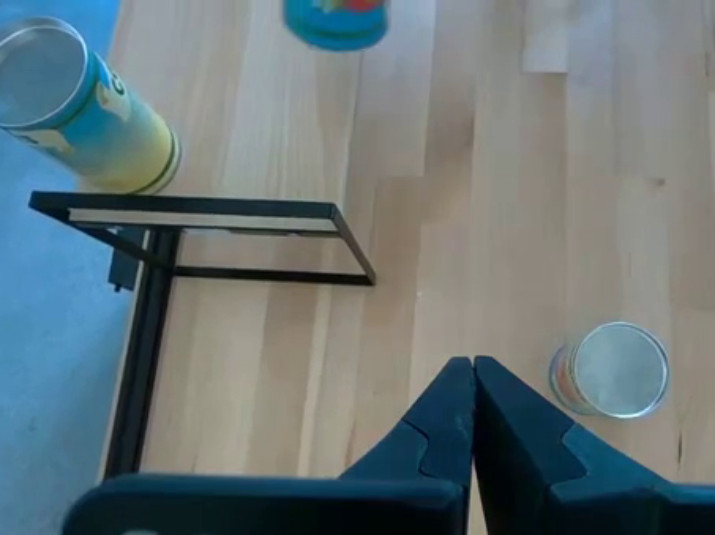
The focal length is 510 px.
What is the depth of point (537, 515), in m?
0.06
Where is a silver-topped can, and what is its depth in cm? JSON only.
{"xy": [46, 92], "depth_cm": 27.5}
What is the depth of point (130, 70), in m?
0.39
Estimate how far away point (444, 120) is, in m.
0.53
